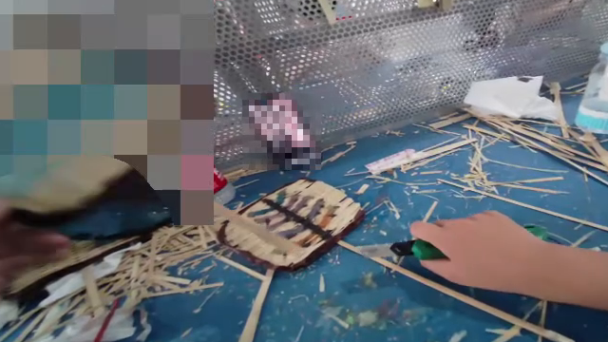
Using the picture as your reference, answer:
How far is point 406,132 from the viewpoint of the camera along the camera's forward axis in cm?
55.0

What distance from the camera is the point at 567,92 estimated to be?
1.583 feet

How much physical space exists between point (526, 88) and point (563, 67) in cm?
23.3

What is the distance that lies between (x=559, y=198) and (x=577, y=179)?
0.173ft

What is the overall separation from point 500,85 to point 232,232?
536 mm

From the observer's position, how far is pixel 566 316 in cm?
20.4

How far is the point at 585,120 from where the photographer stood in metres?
0.376

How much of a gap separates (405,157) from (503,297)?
289 millimetres

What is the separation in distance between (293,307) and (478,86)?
526mm

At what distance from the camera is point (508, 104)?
1.495 feet

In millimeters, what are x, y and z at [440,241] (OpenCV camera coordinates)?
(123, 87, 261)

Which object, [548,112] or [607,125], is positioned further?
[548,112]

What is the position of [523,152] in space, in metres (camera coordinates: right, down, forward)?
(0.321, -0.033, 0.378)

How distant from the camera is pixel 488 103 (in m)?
0.477

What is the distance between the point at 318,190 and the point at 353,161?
0.333ft

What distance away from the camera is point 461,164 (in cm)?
40.8

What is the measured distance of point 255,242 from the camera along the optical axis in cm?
41.5

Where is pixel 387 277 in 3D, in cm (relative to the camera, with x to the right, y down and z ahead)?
(8.4, 14.3, 30.3)

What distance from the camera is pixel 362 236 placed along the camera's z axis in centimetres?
36.3
